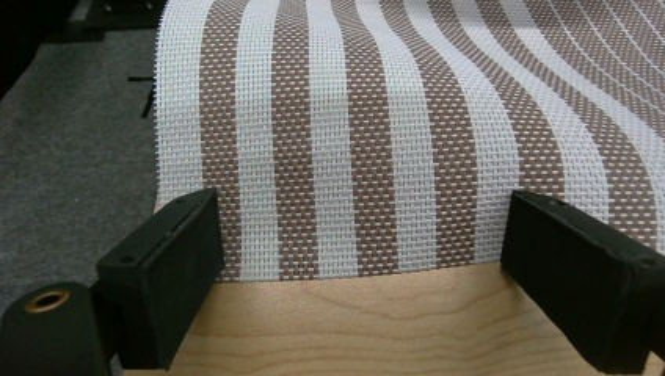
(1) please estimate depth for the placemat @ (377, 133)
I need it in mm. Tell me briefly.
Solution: 94 millimeters, roughly.
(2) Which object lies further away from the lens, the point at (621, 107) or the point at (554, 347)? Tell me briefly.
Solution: Probably the point at (621, 107).
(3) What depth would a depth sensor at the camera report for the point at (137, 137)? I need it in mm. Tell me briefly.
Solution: 983 millimeters.
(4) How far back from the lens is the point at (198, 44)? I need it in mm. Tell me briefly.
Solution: Looks like 101 millimeters.
